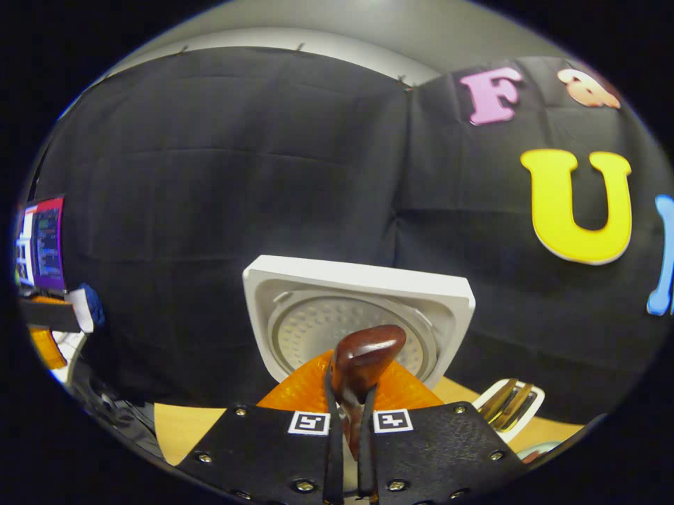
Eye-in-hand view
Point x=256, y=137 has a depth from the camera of 20.2 in.
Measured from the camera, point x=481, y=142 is 18.3 in away.
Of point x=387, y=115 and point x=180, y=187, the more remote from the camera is point x=387, y=115.
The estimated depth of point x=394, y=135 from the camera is 25.9 in.
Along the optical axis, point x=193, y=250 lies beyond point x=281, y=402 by 17.1 in.
